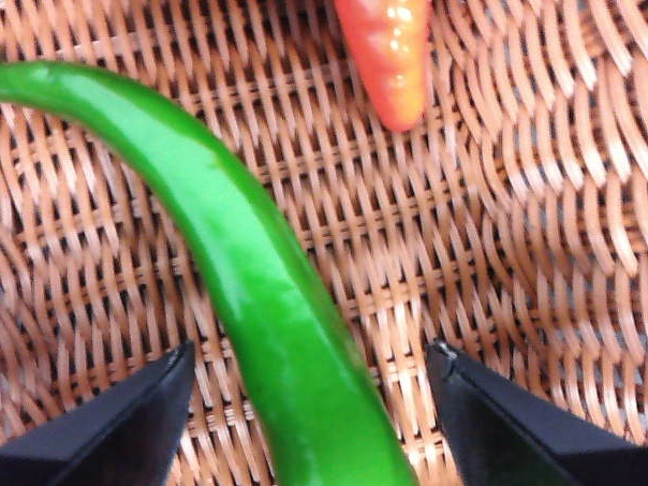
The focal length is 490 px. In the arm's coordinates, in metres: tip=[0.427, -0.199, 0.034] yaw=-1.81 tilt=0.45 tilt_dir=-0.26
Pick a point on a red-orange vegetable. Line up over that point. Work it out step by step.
Red-orange vegetable: at (391, 54)
Where the gripper would land: (312, 356)
Error right in the picture ~ 0.021 m
Error up in the picture ~ 0.078 m
Picture right, in the arm's axes = (cos(yaw), sin(yaw)) = (cos(-1.81), sin(-1.81)) = (-0.237, -0.972)
Picture up, in the arm's axes = (-sin(yaw), cos(yaw)) = (0.972, -0.237)
Move = error right * picture right + error up * picture up = 0.021 * (-0.237, -0.972) + 0.078 * (0.972, -0.237) = (0.071, -0.039) m
Target = tip + move = (0.427, -0.199) + (0.071, -0.039) = (0.498, -0.238) m
Length of the move = sqrt(0.071**2 + (-0.039)**2) = 0.081 m
Lined up before the move (within 0.02 m)? 0.081 >= 0.02, so no
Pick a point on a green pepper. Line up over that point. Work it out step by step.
Green pepper: at (251, 279)
Where the gripper would land: (312, 356)
Error right in the picture ~ -0.014 m
Error up in the picture ~ 0.020 m
Picture right, in the arm's axes = (cos(yaw), sin(yaw)) = (cos(-1.81), sin(-1.81)) = (-0.237, -0.972)
Picture up, in the arm's axes = (-sin(yaw), cos(yaw)) = (0.972, -0.237)
Move = error right * picture right + error up * picture up = -0.014 * (-0.237, -0.972) + 0.020 * (0.972, -0.237) = (0.023, 0.009) m
Target = tip + move = (0.427, -0.199) + (0.023, 0.009) = (0.450, -0.190) m
Length of the move = sqrt(0.023**2 + 0.009**2) = 0.025 m
Lined up before the move (within 0.02 m)? 0.025 >= 0.02, so no
